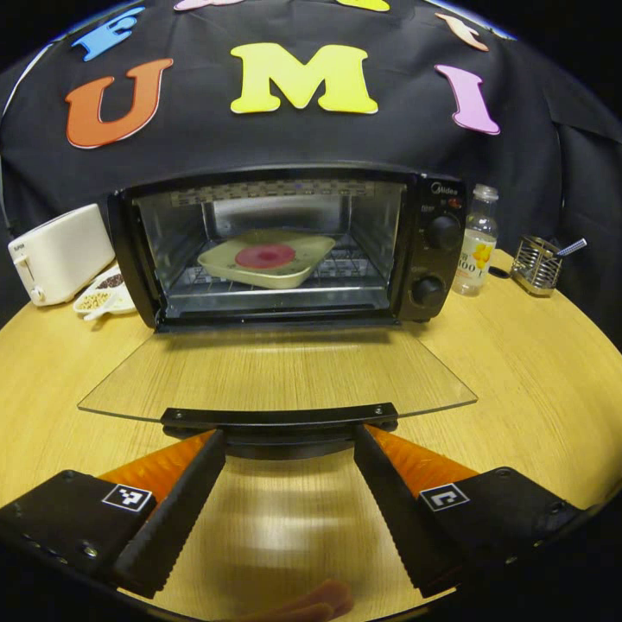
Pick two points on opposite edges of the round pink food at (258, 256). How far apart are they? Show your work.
Actual size: about 7.8 cm
Edges: (235, 259), (294, 253)
Size in the image = sqrt((294 - 235)^2 + (259 - 253)^2) = 59 px
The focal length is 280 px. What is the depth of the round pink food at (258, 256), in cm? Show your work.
Depth = focal length * actual size / size in the image = 280 * 7.8 / 59 = 37.0 cm
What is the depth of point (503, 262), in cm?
48.4
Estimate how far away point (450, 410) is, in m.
0.211
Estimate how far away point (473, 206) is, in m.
0.307
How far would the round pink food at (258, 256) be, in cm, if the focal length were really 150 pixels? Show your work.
Depth = focal length * actual size / size in the image = 150 * 7.8 / 59 = 19.8 cm
